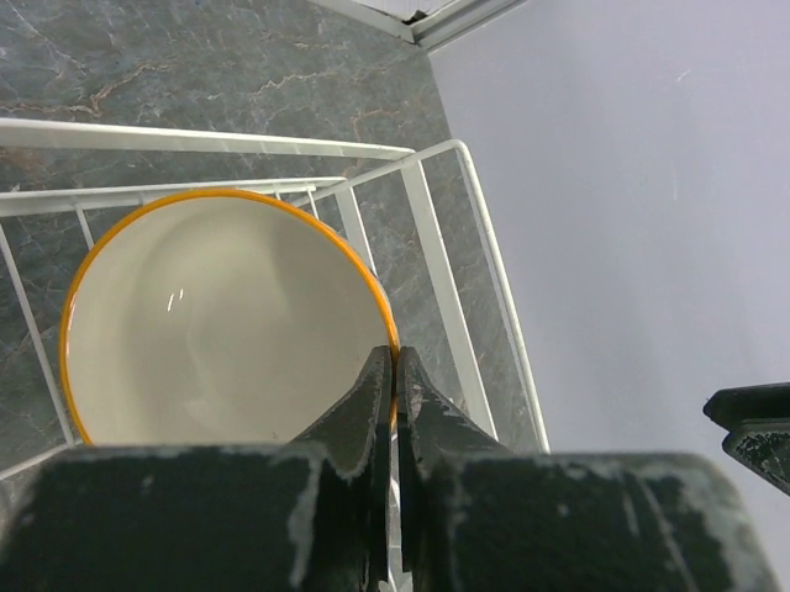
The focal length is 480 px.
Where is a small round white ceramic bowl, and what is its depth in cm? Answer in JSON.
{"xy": [224, 317], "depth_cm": 17.1}
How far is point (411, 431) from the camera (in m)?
0.084
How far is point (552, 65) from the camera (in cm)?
56.2
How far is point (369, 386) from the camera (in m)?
0.109
